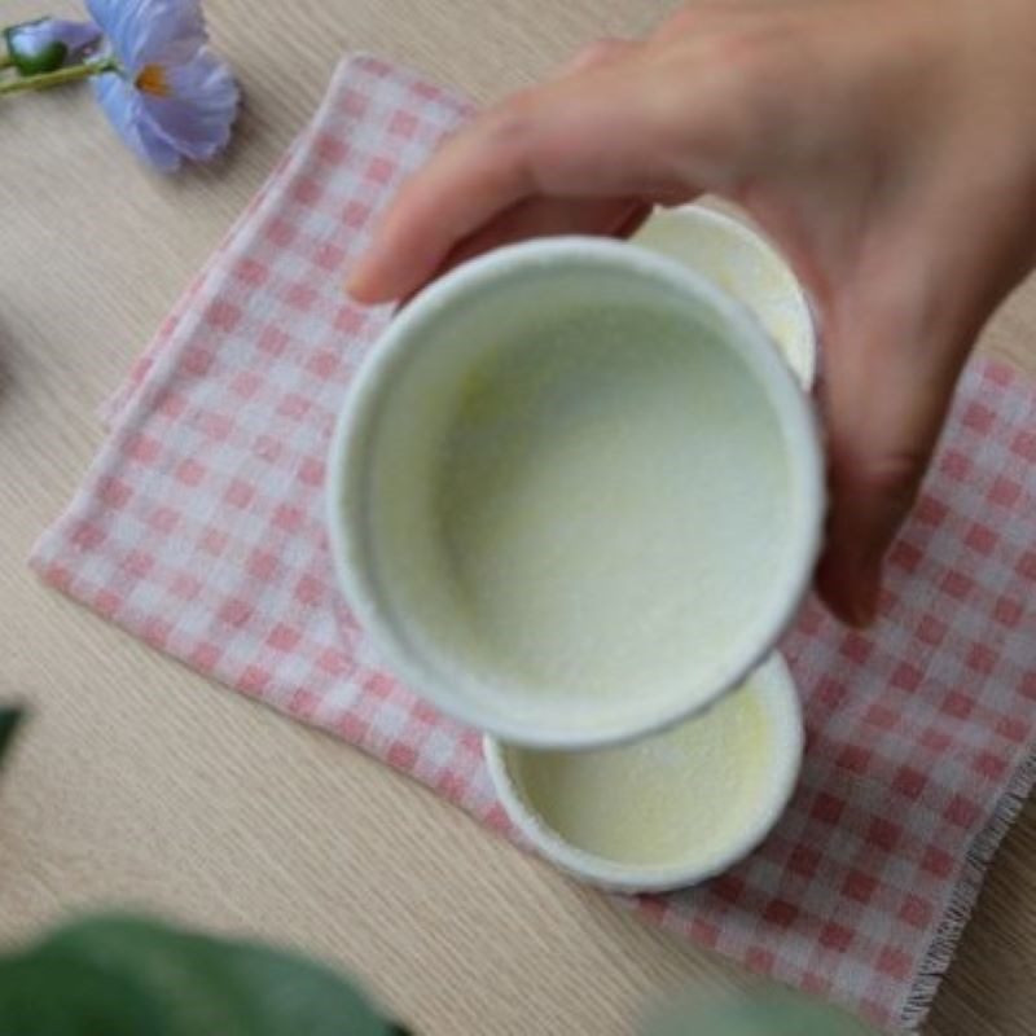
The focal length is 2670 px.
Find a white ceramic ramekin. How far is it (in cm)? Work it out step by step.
Location: (416, 452)
Edge pixels: (513, 740), (567, 238)
Apparent span = √((567 − 513)² + (740 − 238)²) = 505 px
Real span ≈ 9.0 cm
Distance = focal length × real span / apparent span = 2670 × 9.0 / 505 = 47.6 cm
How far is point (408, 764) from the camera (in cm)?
61.3
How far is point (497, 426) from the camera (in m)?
0.501
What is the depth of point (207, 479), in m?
0.633
